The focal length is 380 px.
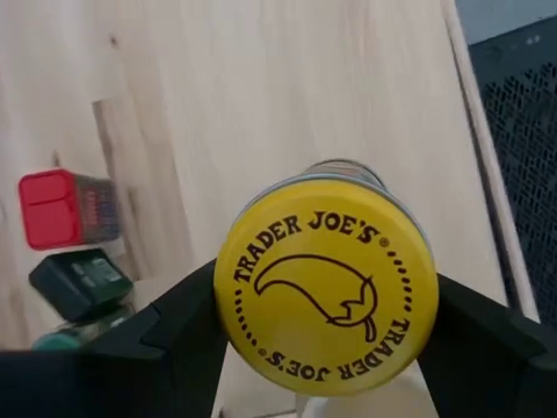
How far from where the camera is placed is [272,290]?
0.261ft

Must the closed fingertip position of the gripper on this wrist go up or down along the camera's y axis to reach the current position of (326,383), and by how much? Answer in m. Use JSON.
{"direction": "down", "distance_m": 0.019}

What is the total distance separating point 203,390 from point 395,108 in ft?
0.727

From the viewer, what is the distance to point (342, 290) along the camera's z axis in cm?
7.7

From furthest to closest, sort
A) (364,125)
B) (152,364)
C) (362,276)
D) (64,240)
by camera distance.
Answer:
(64,240)
(364,125)
(362,276)
(152,364)

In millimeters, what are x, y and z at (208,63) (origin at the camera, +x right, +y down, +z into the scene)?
(-47, -98, 253)

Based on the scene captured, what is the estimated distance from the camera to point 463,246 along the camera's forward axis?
24.3cm

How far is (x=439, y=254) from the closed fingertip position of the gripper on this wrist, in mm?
164

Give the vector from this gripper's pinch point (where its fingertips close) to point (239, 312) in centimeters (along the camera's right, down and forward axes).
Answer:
(-2.1, 0.3, -2.6)

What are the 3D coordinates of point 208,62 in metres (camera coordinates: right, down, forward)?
(-0.047, -0.099, 0.253)

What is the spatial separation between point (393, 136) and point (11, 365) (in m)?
0.244

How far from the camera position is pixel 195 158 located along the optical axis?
251 millimetres

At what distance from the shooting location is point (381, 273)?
2.97 inches

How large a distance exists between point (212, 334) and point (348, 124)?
0.197 meters

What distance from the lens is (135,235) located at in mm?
399

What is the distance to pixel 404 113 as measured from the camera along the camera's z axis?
0.815 ft

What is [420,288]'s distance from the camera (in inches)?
2.98

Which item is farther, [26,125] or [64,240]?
[26,125]

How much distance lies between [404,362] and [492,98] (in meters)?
0.613

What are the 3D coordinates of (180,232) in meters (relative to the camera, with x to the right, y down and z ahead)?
(-0.103, 0.025, 0.398)

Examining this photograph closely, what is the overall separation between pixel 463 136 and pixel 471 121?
0.53 inches

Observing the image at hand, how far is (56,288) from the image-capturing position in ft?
1.034

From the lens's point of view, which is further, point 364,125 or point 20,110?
point 20,110

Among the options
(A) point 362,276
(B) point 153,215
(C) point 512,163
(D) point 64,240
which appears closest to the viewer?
(A) point 362,276

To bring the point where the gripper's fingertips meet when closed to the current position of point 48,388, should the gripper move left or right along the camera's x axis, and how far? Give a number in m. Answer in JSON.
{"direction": "left", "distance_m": 0.034}

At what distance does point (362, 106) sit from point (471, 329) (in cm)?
20.1
